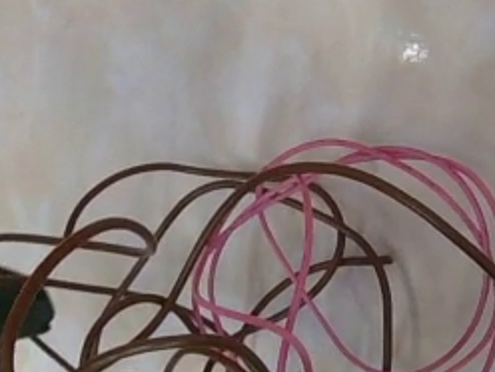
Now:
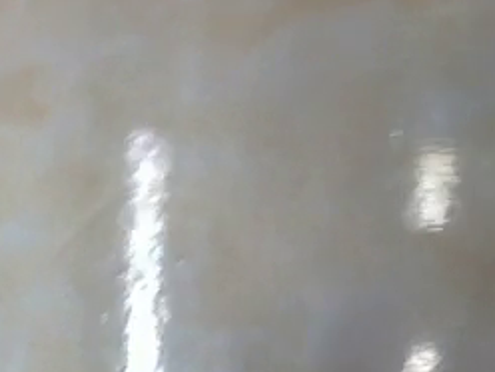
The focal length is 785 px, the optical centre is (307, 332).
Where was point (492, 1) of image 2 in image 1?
out of view
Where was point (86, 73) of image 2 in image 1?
out of view
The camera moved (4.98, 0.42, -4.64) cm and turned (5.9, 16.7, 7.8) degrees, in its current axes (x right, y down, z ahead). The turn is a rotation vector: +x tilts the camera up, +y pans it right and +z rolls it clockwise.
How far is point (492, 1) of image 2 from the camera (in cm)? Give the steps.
Same point in image 1: out of view, so can't triangulate
Depth ~ 15.9 cm
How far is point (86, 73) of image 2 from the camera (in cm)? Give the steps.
Same point in image 1: out of view, so can't triangulate
Depth ~ 19.2 cm
